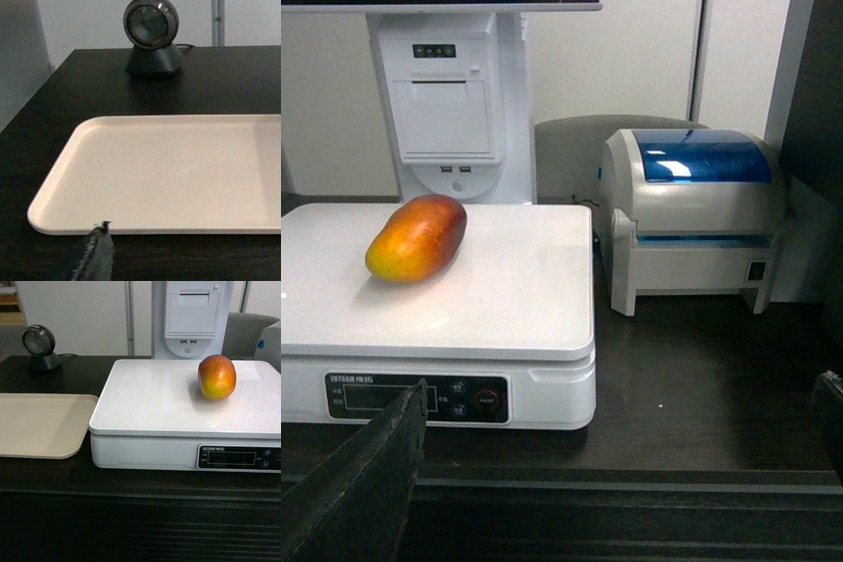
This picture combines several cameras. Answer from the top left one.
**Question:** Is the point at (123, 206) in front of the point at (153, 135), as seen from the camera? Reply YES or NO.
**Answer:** YES

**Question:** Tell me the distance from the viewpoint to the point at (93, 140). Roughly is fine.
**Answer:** 0.58 metres

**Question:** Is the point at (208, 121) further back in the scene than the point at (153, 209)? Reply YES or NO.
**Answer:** YES

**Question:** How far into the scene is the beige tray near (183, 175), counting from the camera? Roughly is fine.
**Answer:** 0.48 metres

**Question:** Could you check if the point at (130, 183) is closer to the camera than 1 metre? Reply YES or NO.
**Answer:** YES

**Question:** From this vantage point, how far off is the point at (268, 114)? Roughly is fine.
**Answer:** 0.58 metres

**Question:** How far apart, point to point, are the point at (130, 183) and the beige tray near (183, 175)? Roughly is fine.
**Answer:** 0.06 metres

